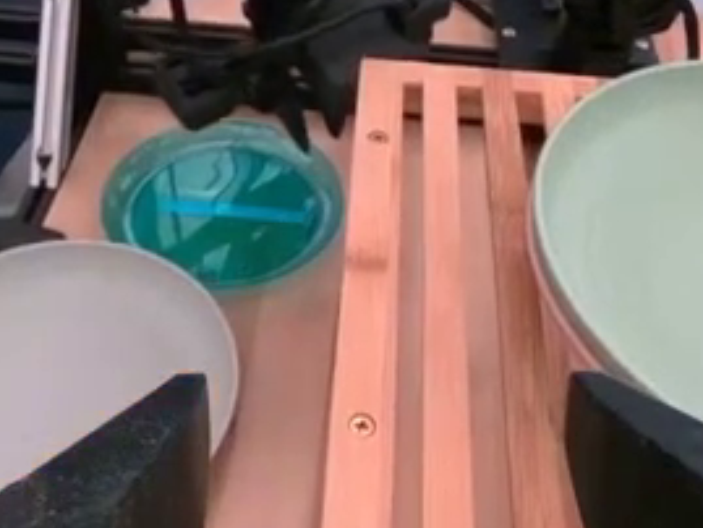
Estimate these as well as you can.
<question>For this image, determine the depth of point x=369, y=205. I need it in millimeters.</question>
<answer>about 335 millimeters</answer>
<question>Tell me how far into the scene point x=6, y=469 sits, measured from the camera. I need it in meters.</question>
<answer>about 0.421 meters</answer>
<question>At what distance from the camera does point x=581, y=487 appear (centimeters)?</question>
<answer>about 10.3 centimeters</answer>
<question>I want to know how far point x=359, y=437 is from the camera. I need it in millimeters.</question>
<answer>about 266 millimeters</answer>
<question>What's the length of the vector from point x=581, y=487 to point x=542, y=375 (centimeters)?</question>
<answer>about 18.7 centimeters</answer>
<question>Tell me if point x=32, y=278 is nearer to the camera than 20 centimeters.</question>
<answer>no</answer>
